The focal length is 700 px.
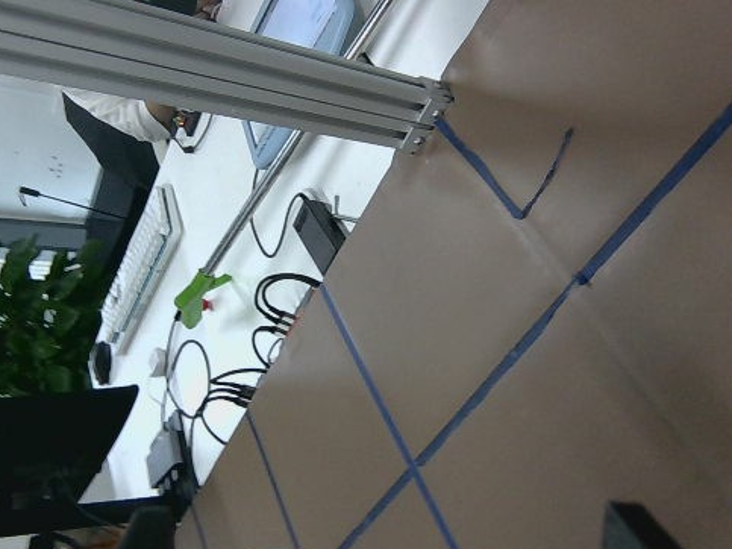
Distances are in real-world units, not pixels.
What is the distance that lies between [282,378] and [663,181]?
1.691 ft

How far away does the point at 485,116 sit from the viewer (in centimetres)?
59.9

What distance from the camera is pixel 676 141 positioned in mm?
465

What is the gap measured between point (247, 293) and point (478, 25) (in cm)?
60.4

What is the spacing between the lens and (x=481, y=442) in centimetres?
59.0

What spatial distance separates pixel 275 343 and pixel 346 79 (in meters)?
0.469

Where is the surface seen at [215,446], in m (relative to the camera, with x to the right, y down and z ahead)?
(-0.239, 0.274, 1.116)

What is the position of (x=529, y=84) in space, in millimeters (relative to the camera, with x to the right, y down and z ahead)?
(129, -151, 564)

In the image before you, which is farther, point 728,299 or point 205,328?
point 205,328

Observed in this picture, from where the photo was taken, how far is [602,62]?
1.679 ft

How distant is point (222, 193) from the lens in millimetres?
1170

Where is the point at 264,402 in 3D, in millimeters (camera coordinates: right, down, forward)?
(-128, 161, 883)

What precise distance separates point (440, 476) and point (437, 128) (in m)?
0.310

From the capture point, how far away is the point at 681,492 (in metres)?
0.455

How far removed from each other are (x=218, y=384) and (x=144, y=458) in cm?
46.5

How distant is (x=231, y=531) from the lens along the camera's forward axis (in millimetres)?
947

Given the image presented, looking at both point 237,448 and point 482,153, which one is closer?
point 482,153

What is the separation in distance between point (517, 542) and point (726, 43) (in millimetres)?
383

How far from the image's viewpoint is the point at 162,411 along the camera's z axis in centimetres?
134.1

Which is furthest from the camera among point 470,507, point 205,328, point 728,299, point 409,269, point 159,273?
point 159,273

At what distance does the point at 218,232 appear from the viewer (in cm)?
117.9

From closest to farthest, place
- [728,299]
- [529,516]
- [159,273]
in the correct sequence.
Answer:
1. [728,299]
2. [529,516]
3. [159,273]

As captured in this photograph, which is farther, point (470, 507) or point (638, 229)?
point (470, 507)
